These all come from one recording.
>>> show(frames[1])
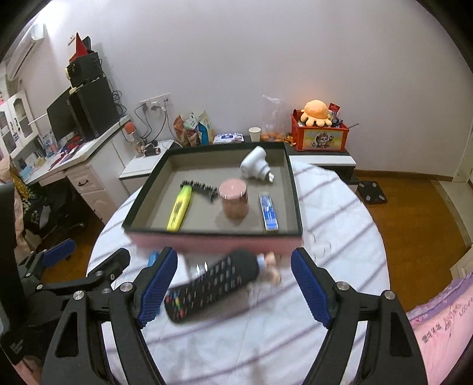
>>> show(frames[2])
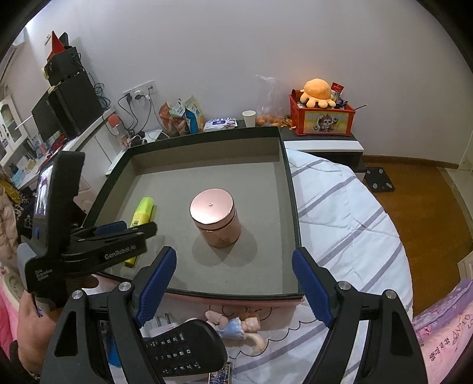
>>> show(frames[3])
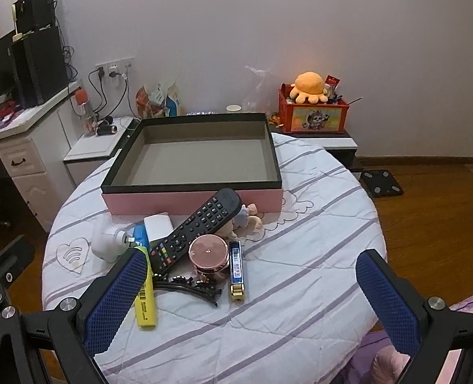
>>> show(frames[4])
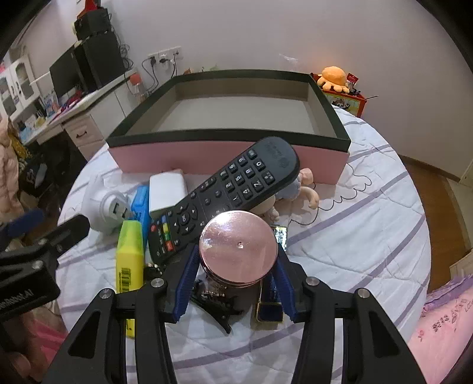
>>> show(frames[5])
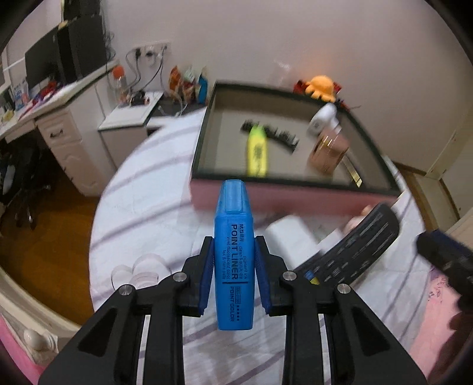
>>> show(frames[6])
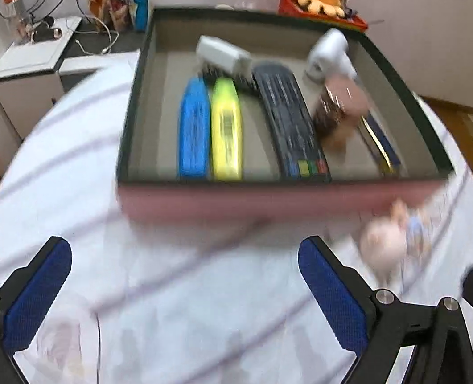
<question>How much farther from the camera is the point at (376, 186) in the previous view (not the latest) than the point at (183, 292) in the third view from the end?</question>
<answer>15.6 cm</answer>
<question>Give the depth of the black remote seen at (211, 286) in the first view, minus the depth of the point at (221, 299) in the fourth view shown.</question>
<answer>7.8 cm</answer>
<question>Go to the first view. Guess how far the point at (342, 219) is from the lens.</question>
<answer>Around 27.9 cm</answer>
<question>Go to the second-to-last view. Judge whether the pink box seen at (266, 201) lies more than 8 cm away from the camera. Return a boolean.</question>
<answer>True</answer>
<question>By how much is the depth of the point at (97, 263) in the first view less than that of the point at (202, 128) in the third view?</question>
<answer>26.4 cm</answer>
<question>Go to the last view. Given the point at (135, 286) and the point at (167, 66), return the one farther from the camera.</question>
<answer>The point at (167, 66)</answer>
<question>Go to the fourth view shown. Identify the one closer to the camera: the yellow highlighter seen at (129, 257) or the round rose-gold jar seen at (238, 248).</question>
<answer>The round rose-gold jar</answer>
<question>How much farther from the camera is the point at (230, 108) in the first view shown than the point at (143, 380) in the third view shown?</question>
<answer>86.9 cm</answer>
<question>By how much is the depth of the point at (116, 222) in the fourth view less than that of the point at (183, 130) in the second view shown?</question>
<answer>83.6 cm</answer>
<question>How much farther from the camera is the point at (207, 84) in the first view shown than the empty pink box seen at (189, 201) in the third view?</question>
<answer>58.4 cm</answer>
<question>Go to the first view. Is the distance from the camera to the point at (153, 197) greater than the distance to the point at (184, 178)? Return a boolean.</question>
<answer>False</answer>
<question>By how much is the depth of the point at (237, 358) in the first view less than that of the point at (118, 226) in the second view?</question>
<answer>5.7 cm</answer>
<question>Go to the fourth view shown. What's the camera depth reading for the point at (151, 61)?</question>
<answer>Around 85.2 cm</answer>
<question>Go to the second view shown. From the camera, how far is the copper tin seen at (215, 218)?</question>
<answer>Around 17.1 cm</answer>
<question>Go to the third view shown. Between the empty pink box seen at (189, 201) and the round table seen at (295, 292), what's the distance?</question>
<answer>Around 19.7 cm</answer>
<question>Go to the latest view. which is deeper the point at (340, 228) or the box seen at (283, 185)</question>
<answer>The point at (340, 228)</answer>
